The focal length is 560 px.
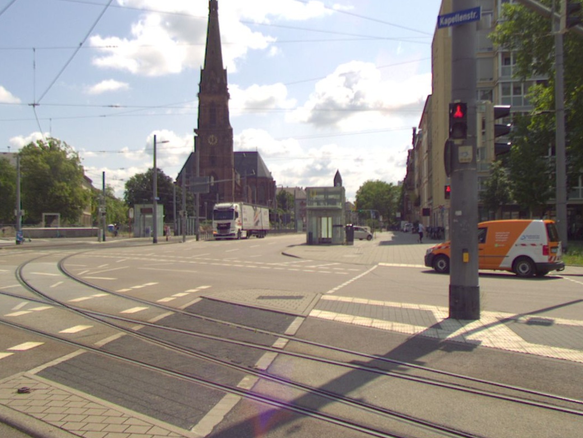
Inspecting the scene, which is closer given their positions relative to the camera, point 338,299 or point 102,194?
point 338,299

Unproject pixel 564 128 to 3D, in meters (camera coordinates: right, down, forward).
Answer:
(20.89, -6.77, 44.06)

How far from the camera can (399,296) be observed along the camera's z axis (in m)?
13.0

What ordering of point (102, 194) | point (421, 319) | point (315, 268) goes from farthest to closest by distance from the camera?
point (102, 194)
point (315, 268)
point (421, 319)

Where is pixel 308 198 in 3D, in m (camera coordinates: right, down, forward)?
(1.22, -1.51, 42.43)

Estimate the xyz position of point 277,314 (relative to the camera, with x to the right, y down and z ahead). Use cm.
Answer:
(-26, 161, 979)

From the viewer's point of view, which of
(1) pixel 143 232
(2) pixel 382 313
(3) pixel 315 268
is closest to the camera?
(2) pixel 382 313

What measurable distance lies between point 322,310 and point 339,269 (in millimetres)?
13763

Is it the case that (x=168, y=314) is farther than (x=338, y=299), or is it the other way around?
(x=338, y=299)

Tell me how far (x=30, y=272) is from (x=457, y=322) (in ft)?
58.2

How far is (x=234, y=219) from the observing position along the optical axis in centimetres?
5717

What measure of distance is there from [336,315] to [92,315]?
447 cm

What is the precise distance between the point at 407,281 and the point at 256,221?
161 feet

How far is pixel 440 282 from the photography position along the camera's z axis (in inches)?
686

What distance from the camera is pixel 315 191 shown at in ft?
139

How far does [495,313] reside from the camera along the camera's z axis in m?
9.29

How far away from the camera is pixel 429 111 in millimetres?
74022

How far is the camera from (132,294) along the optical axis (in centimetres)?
1352

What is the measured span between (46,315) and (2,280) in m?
8.84

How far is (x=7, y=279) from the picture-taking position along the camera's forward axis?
18.0m

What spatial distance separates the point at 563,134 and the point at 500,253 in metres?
30.2

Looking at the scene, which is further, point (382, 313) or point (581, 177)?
point (581, 177)

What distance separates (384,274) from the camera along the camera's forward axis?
68.9 ft
